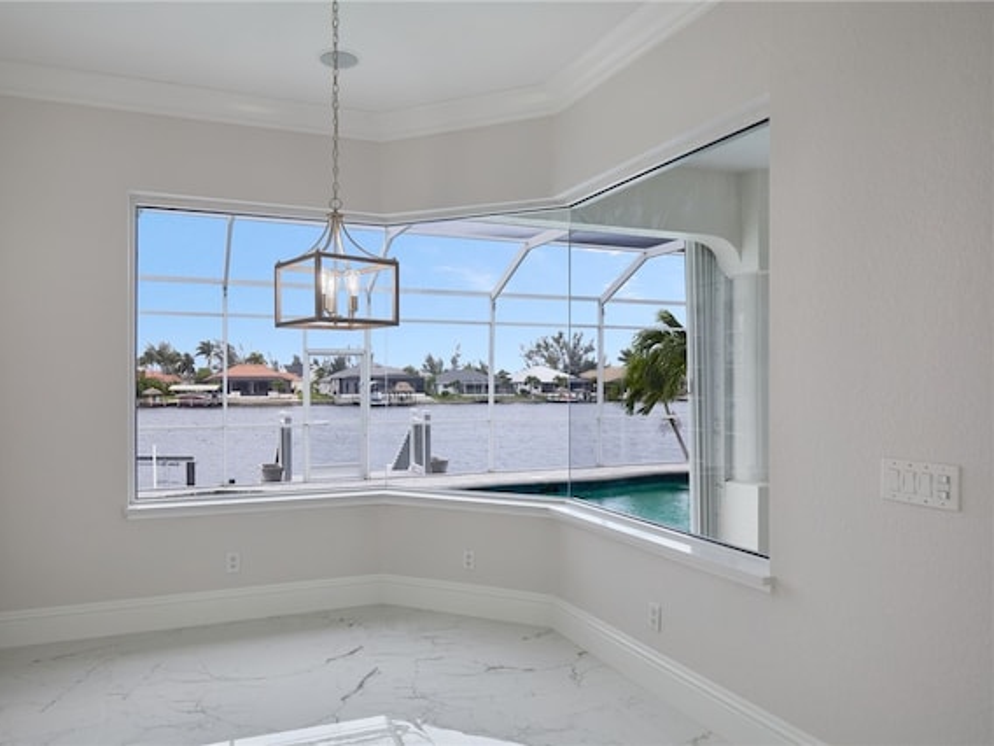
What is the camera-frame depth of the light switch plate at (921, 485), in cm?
186.8
